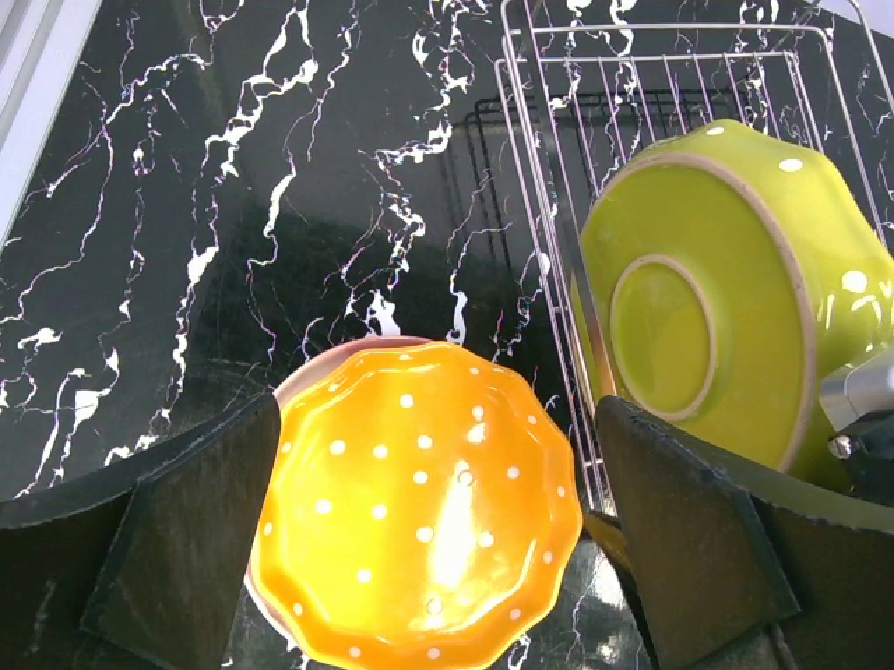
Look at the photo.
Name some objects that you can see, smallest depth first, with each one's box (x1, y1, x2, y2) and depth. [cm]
orange polka dot bowl: [247, 341, 582, 670]; 32.9 cm
metal wire dish rack: [494, 0, 894, 514]; 44.2 cm

